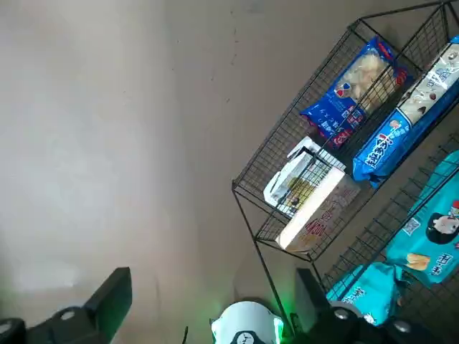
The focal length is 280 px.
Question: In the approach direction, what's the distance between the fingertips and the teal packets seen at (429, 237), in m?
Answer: Looks like 0.086 m.

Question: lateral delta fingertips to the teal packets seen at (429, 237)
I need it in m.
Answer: 0.183 m to the right to line up with the teal packets seen at (429, 237).

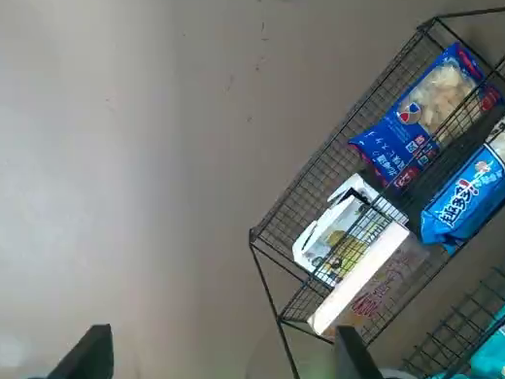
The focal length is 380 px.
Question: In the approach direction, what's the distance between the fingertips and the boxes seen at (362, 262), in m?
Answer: Looks like 0.255 m.

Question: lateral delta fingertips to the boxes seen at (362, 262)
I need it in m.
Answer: 0.135 m to the right to line up with the boxes seen at (362, 262).

